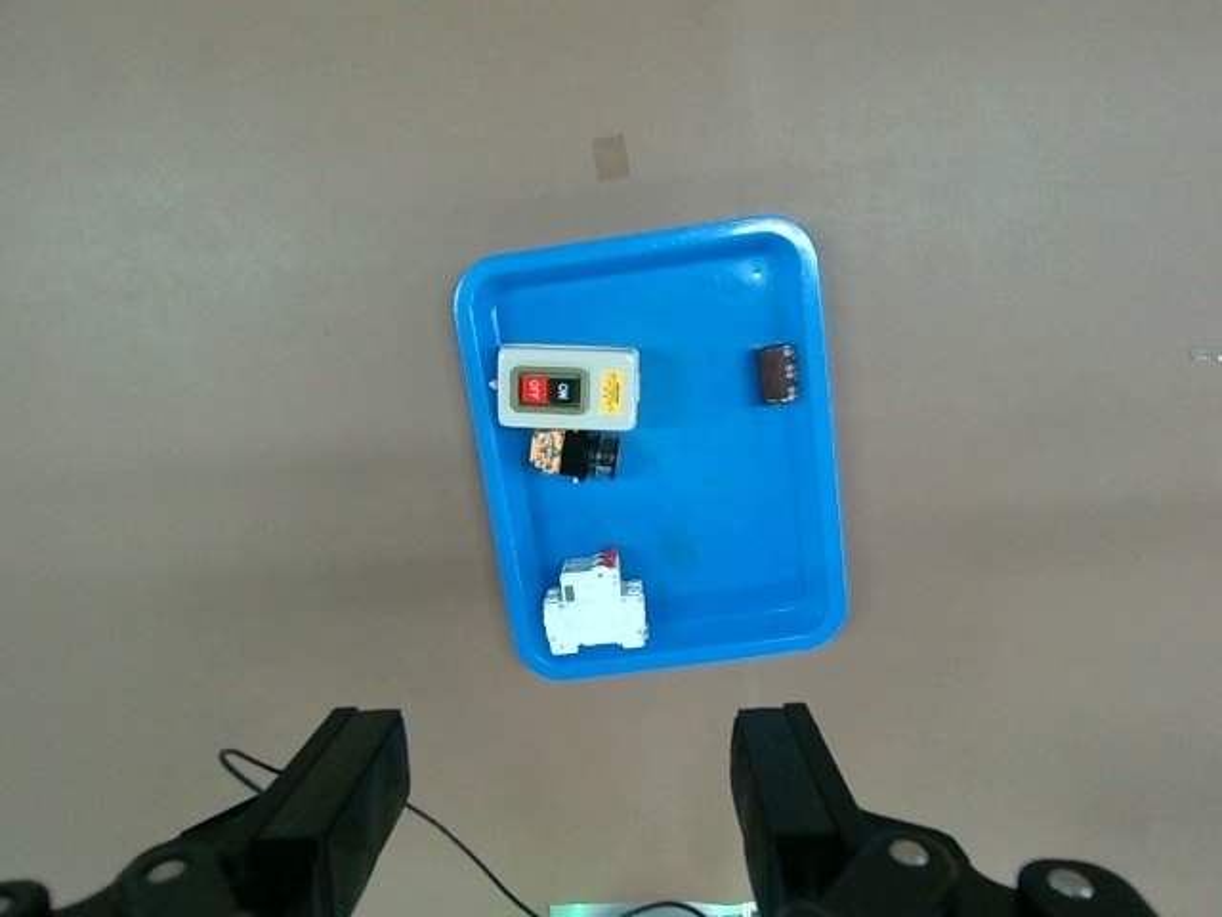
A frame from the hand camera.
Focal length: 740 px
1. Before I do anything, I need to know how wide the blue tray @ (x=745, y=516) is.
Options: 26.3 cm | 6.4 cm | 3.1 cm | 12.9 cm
26.3 cm
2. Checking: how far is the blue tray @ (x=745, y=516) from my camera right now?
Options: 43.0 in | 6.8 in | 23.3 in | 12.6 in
23.3 in
